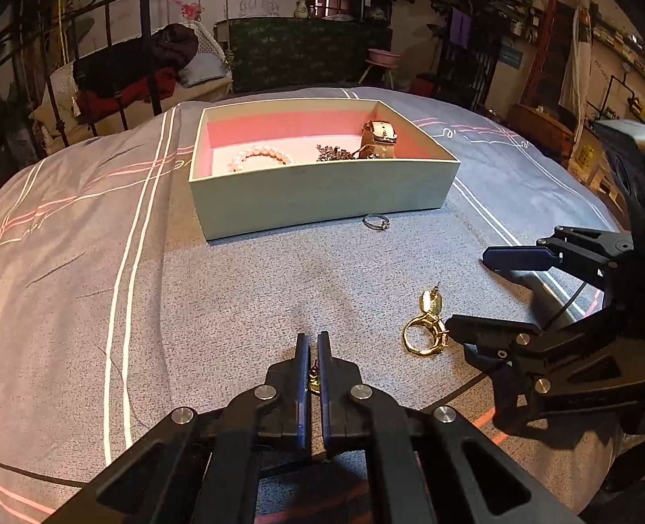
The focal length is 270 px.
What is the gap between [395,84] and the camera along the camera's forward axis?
7.950 feet

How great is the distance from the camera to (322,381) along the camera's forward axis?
0.086 m

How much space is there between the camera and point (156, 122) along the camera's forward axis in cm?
32.2

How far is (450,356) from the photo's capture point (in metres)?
0.127

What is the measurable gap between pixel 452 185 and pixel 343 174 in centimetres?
14.9

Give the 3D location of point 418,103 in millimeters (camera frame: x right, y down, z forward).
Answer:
(188, -307, 433)

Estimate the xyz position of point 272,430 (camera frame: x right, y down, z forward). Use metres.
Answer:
(-0.014, 0.048, 0.064)

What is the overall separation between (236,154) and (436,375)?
25.8 cm

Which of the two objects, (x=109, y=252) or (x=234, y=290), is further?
(x=109, y=252)

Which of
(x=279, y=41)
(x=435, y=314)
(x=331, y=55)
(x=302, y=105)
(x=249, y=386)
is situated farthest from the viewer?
(x=331, y=55)

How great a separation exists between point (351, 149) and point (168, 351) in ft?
0.838

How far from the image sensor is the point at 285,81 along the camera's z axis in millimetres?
2099

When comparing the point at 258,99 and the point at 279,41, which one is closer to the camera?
the point at 258,99

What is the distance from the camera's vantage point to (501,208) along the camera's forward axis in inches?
9.18

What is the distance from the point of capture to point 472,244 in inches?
7.47

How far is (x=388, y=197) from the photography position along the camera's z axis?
0.193 meters

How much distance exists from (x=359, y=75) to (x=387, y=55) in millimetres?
434
